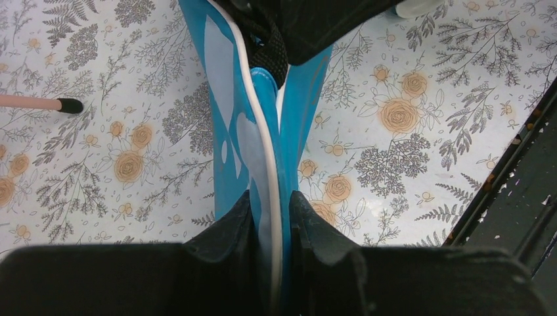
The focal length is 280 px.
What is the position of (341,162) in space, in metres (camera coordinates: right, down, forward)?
(0.067, 0.001, 0.311)

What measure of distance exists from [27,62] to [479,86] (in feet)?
1.96

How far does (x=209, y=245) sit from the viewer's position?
77 mm

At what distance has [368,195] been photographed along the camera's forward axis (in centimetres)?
30.0

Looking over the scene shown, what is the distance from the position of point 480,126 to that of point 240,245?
32.0 cm

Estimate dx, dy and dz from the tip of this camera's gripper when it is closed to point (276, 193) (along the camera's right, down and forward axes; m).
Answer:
(0.001, -0.009, -0.061)

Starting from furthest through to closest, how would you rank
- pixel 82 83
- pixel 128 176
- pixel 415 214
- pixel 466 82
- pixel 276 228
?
pixel 82 83 → pixel 128 176 → pixel 466 82 → pixel 415 214 → pixel 276 228

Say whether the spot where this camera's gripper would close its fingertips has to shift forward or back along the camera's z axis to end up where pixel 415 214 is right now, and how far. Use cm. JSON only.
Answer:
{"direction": "forward", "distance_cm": 14.0}

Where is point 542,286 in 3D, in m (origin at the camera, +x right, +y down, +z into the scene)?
(0.240, 0.115, 0.257)

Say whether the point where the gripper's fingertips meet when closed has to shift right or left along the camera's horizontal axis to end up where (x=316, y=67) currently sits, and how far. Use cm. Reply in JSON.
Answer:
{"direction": "right", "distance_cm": 2.2}

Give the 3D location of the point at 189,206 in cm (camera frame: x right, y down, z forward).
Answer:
(-10.4, 5.2, 32.6)

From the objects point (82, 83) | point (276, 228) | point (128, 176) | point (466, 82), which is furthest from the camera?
point (82, 83)

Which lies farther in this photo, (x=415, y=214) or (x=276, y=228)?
(x=415, y=214)

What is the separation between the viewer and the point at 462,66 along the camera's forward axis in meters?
0.31

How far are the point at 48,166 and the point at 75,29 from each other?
203mm

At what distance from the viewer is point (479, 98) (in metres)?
0.30

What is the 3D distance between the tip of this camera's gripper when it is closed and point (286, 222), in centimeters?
5.8

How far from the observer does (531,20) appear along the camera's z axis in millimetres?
314

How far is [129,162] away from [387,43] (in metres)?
0.34

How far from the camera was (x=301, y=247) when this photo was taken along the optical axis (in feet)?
0.25

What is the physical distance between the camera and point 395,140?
0.31 m

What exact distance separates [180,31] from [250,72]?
1.120ft

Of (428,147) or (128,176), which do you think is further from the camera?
(128,176)

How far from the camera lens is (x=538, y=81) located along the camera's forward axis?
29.9cm

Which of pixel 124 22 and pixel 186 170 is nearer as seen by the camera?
pixel 186 170

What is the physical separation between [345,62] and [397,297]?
0.34 metres

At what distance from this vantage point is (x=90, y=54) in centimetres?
39.4
